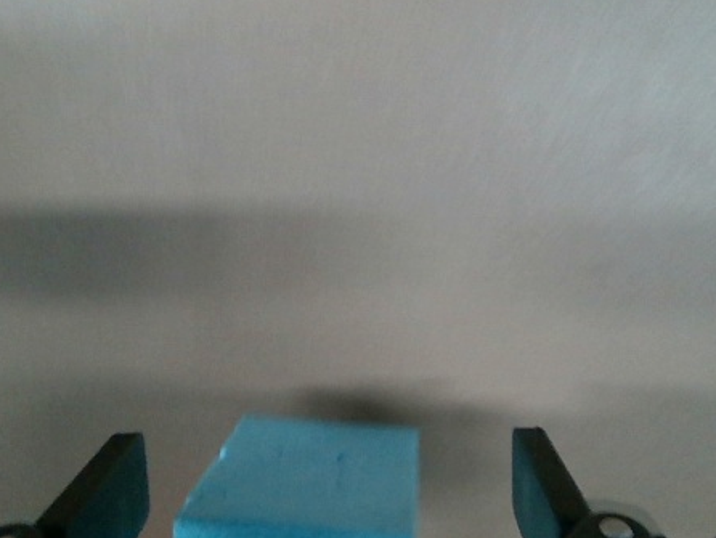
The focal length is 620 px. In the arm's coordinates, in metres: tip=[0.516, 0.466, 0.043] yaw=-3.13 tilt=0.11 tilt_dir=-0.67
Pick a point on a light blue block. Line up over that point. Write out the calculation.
Light blue block: pixel (301, 506)
Going straight down, the gripper lands at: (351, 383)
Offset right in the picture ≈ -0.006 m
Offset up in the picture ≈ -0.012 m
Picture right, in the arm's axes = (cos(yaw), sin(yaw)) = (cos(-3.13), sin(-3.13)) = (-1.000, -0.012)
Picture up, in the arm's axes = (-sin(yaw), cos(yaw)) = (0.012, -1.000)
Move = offset right × picture right + offset up × picture up = -0.006 × (-1.000, -0.012) + (-0.012) × (0.012, -1.000) = (0.006, 0.012) m
Goal = tip + move = (0.516, 0.466) + (0.006, 0.012) = (0.522, 0.478) m
Length of the move = √(0.006² + 0.012²) = 0.013 m
Lined up before moving (within 0.02 m)? 0.013 < 0.02, so yes
